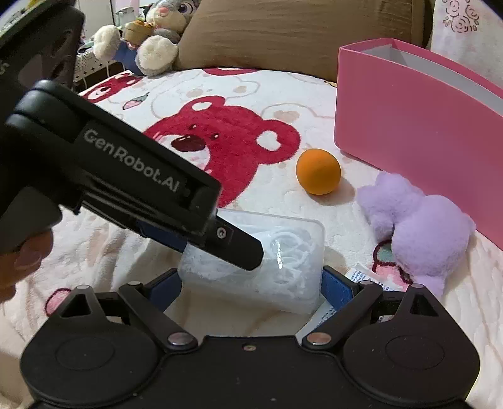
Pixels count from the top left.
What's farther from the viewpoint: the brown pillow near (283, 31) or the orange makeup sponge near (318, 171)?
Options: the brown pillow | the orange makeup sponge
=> the brown pillow
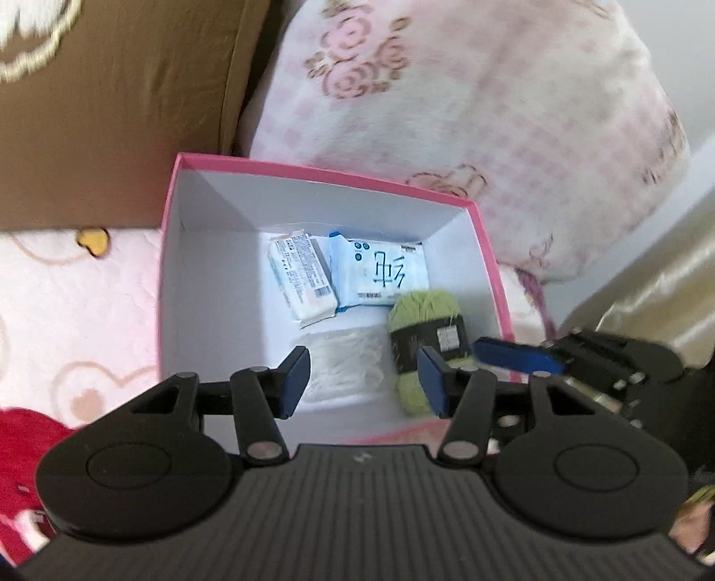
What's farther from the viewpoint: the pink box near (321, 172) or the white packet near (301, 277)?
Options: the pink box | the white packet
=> the white packet
